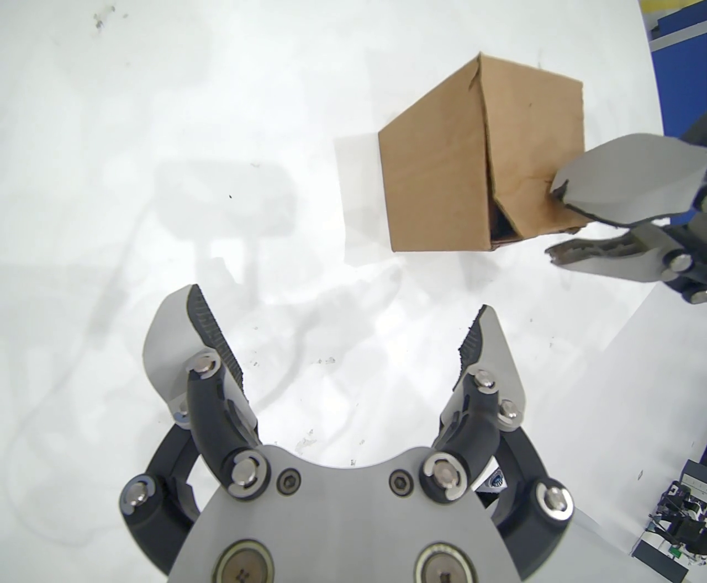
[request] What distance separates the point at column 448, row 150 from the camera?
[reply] 12.4 centimetres
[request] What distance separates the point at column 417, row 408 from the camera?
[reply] 22.6 centimetres
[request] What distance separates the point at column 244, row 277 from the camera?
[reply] 15.4 centimetres
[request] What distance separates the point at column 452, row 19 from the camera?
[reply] 17.8 centimetres
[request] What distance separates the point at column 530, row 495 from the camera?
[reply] 6.1 centimetres
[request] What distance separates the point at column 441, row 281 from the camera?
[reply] 21.2 centimetres
